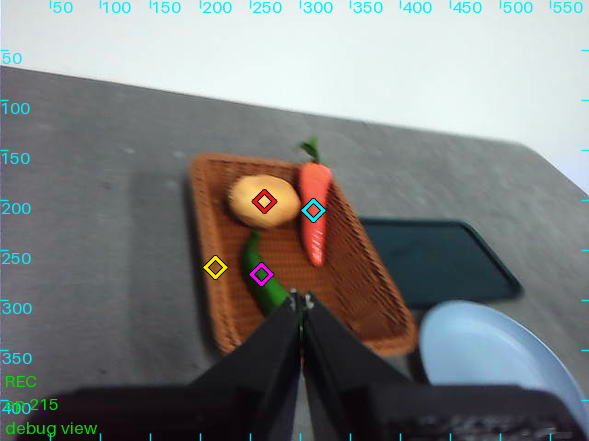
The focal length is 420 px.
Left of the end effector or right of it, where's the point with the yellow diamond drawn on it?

Left

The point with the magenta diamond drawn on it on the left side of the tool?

Yes

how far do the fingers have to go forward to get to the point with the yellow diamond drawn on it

0.226 meters

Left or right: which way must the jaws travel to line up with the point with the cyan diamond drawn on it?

Right

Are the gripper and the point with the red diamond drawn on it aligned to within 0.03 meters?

No

